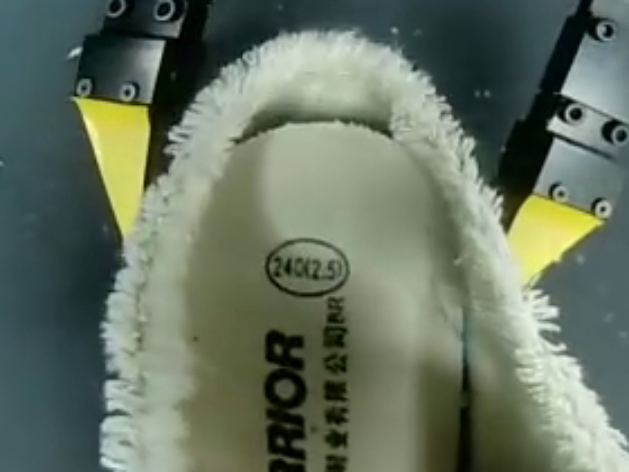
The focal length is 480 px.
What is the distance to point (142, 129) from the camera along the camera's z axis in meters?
0.090

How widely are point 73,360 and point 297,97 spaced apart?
0.287 feet

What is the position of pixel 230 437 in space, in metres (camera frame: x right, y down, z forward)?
(-0.019, 0.039, 0.090)

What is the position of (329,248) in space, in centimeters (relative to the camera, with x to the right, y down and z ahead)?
(0.3, 0.2, 9.5)

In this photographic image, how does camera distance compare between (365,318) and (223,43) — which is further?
(223,43)

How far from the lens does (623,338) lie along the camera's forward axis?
0.133 meters

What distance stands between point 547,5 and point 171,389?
18.2 cm

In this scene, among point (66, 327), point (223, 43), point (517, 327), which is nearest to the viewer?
point (517, 327)

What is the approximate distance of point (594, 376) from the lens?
128 millimetres

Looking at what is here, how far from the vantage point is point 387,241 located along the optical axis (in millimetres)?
94

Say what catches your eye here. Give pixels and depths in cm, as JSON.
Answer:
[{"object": "fleecy insole", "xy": [299, 396], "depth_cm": 9.1}]

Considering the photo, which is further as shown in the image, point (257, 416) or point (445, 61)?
point (445, 61)

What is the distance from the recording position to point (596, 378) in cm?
12.9

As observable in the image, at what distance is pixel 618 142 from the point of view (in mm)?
86

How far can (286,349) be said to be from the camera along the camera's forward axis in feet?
0.303

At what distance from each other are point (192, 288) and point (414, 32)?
0.108 metres

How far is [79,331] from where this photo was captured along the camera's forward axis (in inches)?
4.63

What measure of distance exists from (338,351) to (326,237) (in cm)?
2.3
